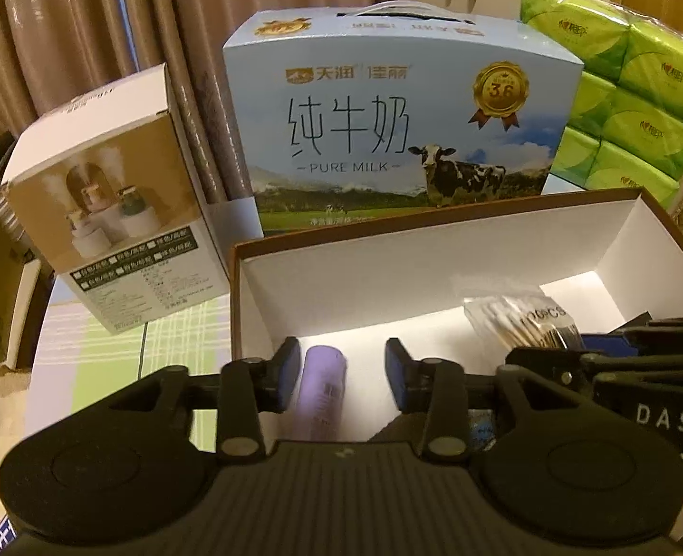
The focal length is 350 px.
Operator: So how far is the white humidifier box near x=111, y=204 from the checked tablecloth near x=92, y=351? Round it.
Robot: 17 centimeters
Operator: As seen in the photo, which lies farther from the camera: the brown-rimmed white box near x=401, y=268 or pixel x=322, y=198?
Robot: pixel x=322, y=198
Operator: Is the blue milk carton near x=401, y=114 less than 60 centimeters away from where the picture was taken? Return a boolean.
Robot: true
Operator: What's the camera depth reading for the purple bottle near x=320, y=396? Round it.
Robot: 23 centimeters
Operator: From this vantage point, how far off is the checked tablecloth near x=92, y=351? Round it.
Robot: 28 centimeters
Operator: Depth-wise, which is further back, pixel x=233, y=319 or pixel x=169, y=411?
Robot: pixel x=233, y=319
